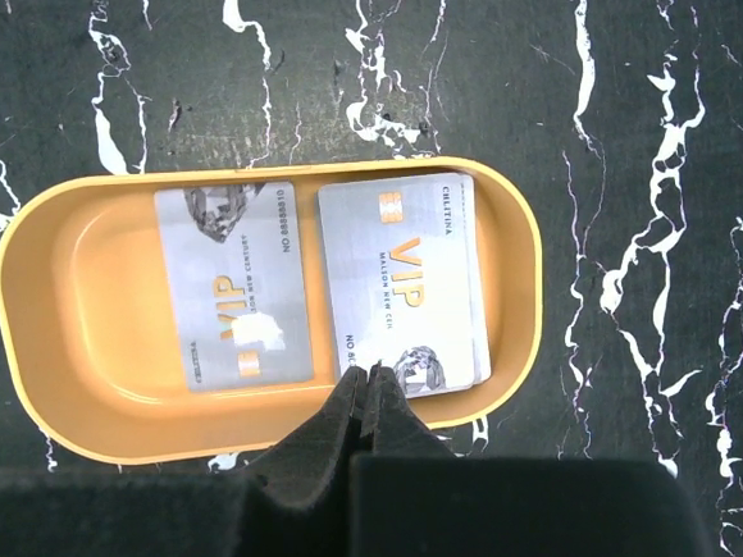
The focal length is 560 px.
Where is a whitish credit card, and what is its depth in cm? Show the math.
Pixel: (227, 224)
Opposite edges: (171, 292), (301, 278)
Span in pixels = sqrt((301 - 171)^2 + (292 - 278)^2) = 131 px
True span: about 5.3 cm
Distance from the camera = focal length * true span / span in pixels = 560 * 5.3 / 131 = 22.7 cm
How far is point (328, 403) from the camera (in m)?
0.11
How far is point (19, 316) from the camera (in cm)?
18.9
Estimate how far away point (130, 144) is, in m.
0.22
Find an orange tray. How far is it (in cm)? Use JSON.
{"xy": [81, 287], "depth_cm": 21.9}
